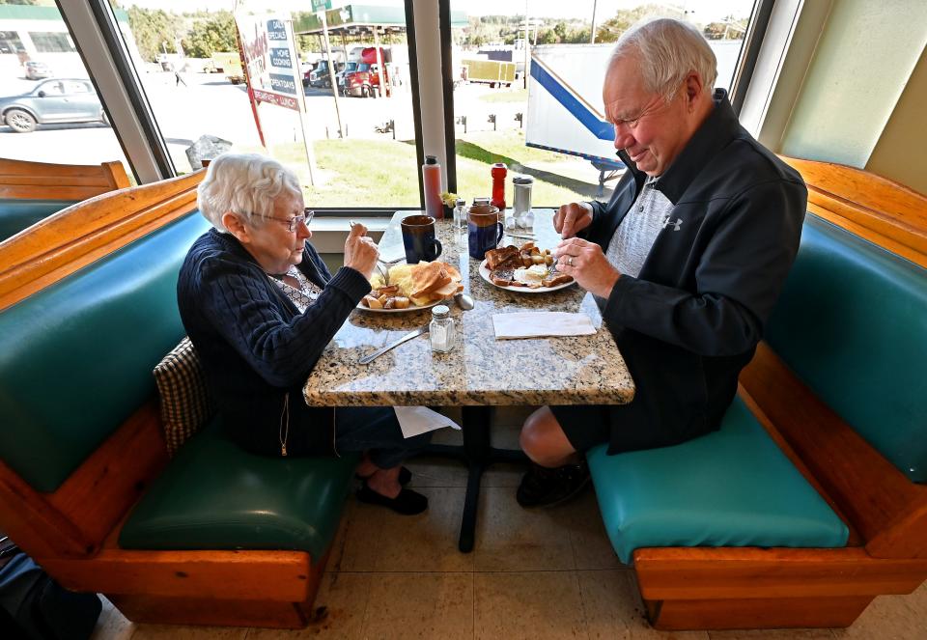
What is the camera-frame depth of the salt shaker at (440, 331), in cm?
94.5
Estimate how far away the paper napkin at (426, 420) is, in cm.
122.9
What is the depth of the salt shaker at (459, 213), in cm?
170.8
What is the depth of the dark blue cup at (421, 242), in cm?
130.2
